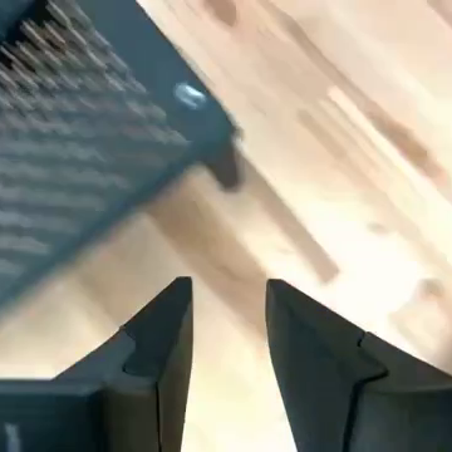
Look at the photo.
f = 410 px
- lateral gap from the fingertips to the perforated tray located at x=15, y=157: Left by 0.099 meters
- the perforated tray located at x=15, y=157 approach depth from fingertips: 0.098 meters
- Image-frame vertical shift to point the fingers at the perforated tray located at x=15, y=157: Up
